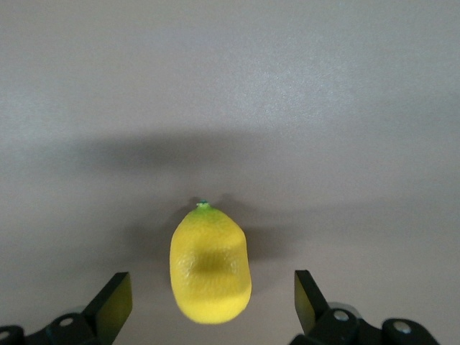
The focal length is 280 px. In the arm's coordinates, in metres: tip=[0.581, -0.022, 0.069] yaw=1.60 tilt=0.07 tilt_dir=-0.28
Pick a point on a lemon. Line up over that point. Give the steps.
Lemon: pixel (210, 264)
Spot straight below the gripper: (215, 257)
Error right in the image ~ -0.003 m
Error up in the image ~ -0.004 m
Image right, in the arm's axes = (cos(yaw), sin(yaw)) = (cos(1.60), sin(1.60)) = (-0.029, 1.000)
Image up, in the arm's axes = (-sin(yaw), cos(yaw)) = (-1.000, -0.029)
Move = error right * image right + error up * image up = -0.003 * (-0.029, 1.000) + (-0.004) * (-1.000, -0.029) = (0.004, -0.003) m
New position = tip + move = (0.581, -0.022) + (0.004, -0.003) = (0.585, -0.025) m
Distance to move = sqrt(0.004**2 + (-0.003)**2) = 0.005 m
Lined up before the move (within 0.02 m)? 0.005 < 0.02, so yes
